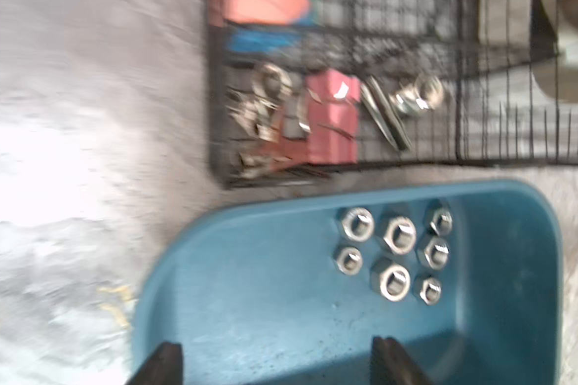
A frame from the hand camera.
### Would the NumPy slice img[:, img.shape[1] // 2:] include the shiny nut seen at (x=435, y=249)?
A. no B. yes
B

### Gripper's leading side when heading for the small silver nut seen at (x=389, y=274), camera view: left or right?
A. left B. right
B

